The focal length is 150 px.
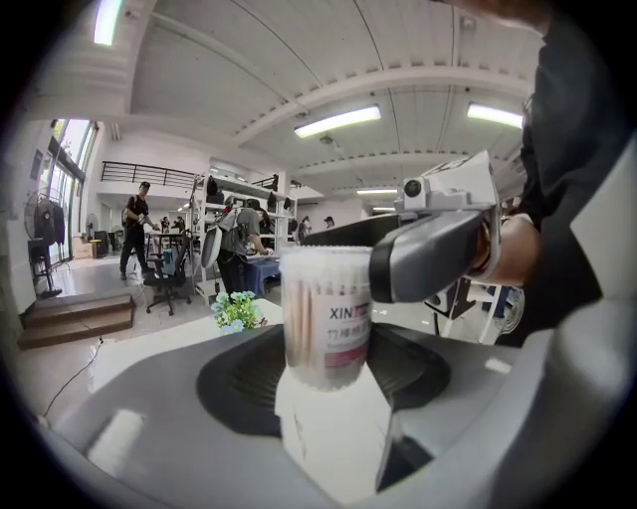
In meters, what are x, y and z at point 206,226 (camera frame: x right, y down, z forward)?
(-1.664, -0.394, 1.875)

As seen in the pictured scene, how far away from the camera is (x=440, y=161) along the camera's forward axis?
223.2 cm

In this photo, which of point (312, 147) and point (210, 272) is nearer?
point (210, 272)

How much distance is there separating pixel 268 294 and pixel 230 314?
2340mm

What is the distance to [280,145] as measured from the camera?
2659mm

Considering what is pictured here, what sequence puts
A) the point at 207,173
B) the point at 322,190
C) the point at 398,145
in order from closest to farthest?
the point at 207,173 → the point at 398,145 → the point at 322,190

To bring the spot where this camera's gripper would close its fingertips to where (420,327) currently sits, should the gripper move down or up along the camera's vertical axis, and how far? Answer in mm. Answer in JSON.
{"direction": "down", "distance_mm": 939}

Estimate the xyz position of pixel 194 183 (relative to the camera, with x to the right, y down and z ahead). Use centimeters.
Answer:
(-205.4, -114.1, 190.0)

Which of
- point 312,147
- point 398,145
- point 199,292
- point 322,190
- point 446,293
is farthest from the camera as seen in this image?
point 322,190

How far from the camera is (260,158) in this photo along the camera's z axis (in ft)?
9.470

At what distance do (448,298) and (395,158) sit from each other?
3.562m

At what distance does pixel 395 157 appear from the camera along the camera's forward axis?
2.633 metres

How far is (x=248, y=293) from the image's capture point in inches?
15.80

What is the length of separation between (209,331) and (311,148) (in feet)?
11.280

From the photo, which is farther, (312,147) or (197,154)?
(197,154)

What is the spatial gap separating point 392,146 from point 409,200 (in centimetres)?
325.8

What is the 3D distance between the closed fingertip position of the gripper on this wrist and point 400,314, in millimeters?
2443

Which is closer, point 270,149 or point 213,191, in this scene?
point 213,191

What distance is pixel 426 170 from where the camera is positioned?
2.987 metres

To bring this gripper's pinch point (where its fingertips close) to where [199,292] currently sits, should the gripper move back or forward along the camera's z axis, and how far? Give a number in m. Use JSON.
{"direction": "forward", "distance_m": 1.835}

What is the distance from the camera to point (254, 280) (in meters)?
1.732

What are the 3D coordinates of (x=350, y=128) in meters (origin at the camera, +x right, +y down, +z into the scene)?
(0.505, -2.061, 2.040)

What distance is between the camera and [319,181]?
184.76 inches

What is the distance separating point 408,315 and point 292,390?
2310mm

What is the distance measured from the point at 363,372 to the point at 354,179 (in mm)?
4863

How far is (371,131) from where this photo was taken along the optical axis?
6.702 feet

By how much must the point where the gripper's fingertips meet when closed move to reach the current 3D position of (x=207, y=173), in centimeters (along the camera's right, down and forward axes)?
(-154.7, -114.3, 151.5)
